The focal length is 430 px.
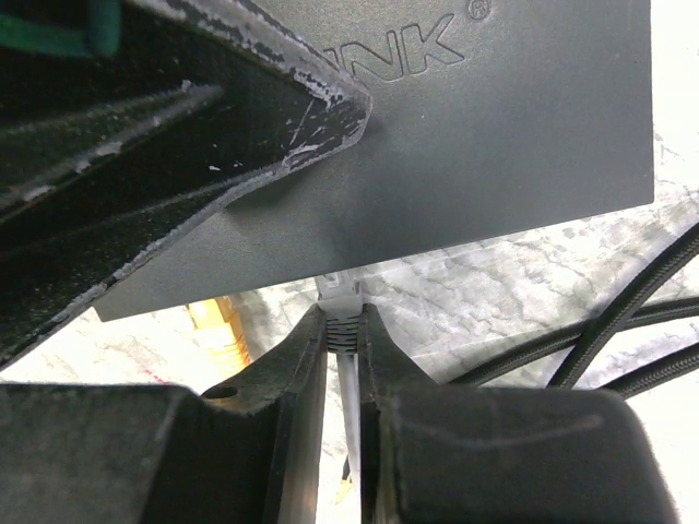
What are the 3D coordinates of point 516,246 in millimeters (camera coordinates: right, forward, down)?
(51, 139, -4)

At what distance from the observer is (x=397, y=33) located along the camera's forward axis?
0.10 m

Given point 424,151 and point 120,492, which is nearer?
point 120,492

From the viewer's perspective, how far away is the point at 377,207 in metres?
0.11

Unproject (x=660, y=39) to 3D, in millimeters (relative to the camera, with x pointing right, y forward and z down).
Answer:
(82, 116, -60)

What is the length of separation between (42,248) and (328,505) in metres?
0.17

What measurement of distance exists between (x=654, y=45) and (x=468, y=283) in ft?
0.28

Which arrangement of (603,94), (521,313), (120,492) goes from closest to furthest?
(120,492) → (603,94) → (521,313)

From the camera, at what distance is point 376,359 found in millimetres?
93

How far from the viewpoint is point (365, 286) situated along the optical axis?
0.484 ft

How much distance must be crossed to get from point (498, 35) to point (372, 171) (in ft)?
0.14

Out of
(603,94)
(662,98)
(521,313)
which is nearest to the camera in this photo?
(603,94)

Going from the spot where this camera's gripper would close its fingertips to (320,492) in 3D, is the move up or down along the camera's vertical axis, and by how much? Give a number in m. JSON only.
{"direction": "down", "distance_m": 0.081}

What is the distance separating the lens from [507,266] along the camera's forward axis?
14.2 cm

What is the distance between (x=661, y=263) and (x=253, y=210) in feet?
0.41

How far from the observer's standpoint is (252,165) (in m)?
0.07

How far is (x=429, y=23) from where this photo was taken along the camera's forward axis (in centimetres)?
9.6

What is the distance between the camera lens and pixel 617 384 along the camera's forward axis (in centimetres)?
13.9

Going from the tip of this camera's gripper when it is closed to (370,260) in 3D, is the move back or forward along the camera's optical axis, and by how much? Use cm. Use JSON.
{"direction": "back", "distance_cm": 3.0}

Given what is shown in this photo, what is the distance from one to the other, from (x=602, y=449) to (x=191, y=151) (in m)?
0.06

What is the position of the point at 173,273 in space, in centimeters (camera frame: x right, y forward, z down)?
(-5.3, 12.2, 0.4)

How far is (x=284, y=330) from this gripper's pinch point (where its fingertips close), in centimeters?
2.3

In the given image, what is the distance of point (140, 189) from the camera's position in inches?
2.43

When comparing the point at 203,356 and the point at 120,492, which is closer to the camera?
the point at 120,492

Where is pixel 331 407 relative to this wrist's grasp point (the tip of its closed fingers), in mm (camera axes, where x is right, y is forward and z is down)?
(-5, 17, 39)

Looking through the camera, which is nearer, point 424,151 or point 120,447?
point 120,447

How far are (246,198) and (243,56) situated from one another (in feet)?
0.21
